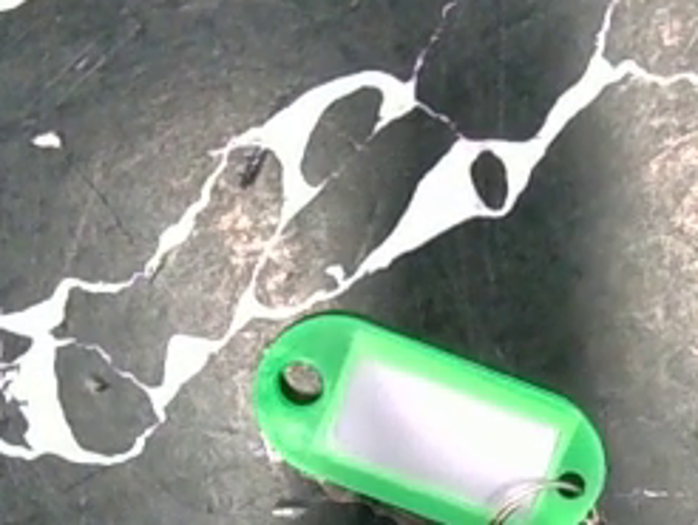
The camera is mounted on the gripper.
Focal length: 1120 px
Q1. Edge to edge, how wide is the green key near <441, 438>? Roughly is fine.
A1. My estimate is 2 cm.

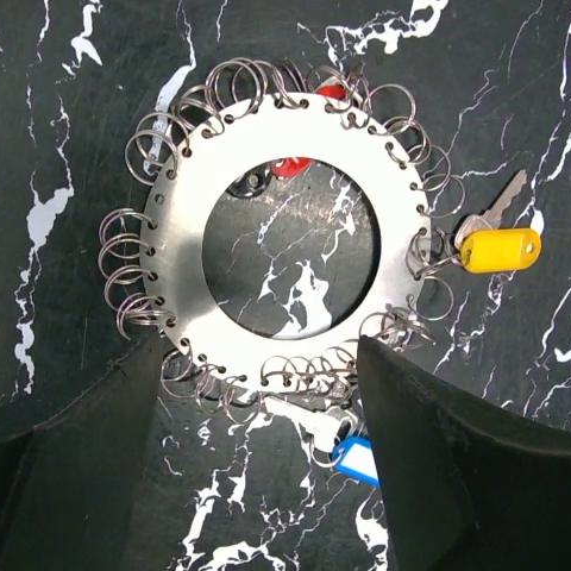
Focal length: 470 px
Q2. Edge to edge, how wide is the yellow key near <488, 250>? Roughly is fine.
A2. My estimate is 2 cm.

